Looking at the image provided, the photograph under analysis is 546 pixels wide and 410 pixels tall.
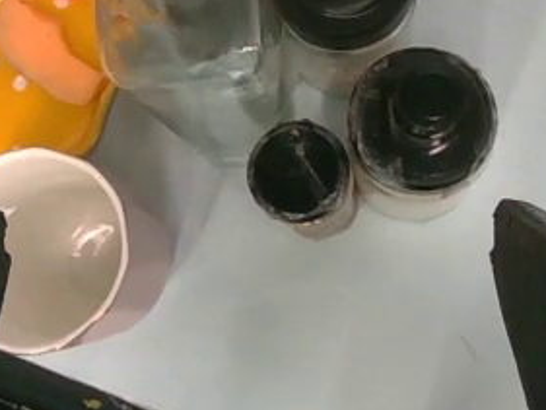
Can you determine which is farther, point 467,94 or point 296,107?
point 296,107

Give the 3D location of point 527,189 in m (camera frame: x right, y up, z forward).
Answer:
(0.128, 0.009, 0.426)

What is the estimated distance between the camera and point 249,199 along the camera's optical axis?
0.443 meters

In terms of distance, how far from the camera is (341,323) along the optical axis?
16.97 inches

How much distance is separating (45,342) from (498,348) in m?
0.218

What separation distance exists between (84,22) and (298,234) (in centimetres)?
16.5

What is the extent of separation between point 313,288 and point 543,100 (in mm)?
152

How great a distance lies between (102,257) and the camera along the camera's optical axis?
0.411 metres

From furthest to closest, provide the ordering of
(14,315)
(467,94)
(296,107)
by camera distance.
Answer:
(296,107) > (14,315) > (467,94)

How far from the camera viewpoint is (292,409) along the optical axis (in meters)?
0.430

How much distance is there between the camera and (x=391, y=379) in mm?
425

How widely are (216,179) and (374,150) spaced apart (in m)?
0.138

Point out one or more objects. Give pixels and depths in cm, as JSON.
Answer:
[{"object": "mug", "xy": [49, 245], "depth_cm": 39.4}, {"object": "small black-lidded jars", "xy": [418, 121], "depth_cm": 31.7}]

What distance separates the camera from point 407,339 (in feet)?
1.399

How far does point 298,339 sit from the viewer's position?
433mm

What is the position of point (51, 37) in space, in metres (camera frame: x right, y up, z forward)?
(-0.121, 0.091, 0.445)

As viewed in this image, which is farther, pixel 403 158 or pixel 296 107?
pixel 296 107

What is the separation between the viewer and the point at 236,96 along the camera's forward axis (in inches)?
11.70
